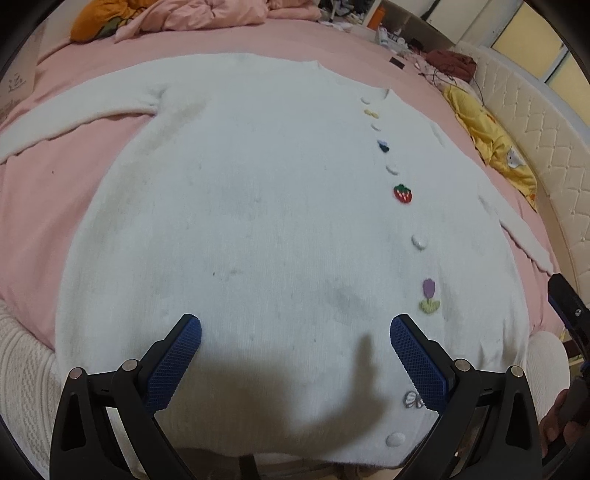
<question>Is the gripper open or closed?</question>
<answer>It is open.</answer>
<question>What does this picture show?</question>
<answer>A white fuzzy garment with assorted decorative buttons is spread out on a pink-covered bed, with two dark gripper fingers in front of it and bunched fabrics around the far edges.</answer>
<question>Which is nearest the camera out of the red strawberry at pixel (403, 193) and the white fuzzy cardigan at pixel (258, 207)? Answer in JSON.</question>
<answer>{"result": "white fuzzy cardigan"}</answer>
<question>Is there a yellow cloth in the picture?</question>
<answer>Yes.</answer>
